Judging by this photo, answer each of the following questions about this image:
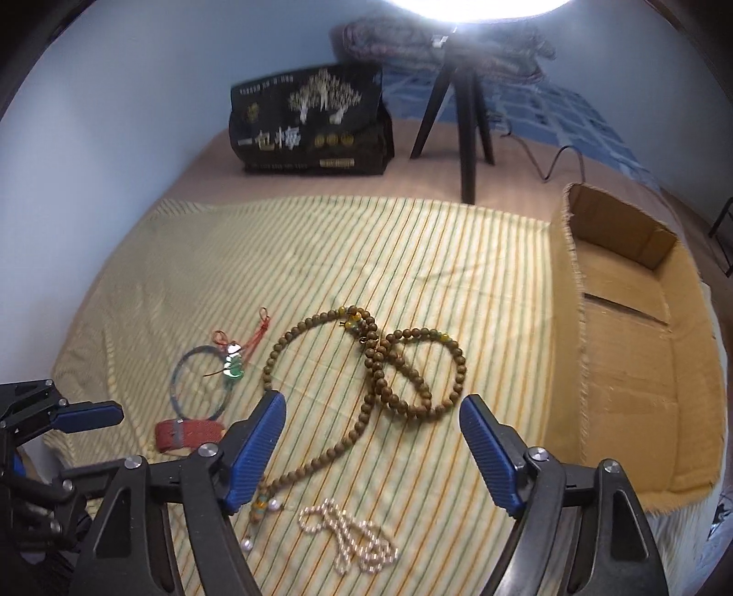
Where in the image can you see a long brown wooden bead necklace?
(380, 366)

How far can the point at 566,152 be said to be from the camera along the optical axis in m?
0.340

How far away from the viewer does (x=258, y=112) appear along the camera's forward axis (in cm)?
29.4

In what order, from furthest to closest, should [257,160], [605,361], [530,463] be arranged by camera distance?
[257,160] > [605,361] > [530,463]

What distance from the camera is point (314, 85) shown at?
10.08 inches

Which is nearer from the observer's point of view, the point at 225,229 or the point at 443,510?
the point at 443,510

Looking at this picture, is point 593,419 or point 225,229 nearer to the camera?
point 593,419

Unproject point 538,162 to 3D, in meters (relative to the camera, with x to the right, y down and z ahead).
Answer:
(0.257, -0.237, 0.323)

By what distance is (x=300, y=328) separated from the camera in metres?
0.219

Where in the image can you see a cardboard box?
(642,348)

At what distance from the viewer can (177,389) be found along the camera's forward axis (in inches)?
8.15

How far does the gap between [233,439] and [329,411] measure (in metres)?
0.112

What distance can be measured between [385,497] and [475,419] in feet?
0.324

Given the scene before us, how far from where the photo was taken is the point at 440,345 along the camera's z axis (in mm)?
198

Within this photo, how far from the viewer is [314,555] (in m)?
0.134

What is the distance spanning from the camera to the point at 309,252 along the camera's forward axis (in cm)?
26.4

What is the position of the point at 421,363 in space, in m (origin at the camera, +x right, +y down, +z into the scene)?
(0.037, 0.032, 0.194)

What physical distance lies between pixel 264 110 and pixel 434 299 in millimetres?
343

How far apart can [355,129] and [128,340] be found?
368mm
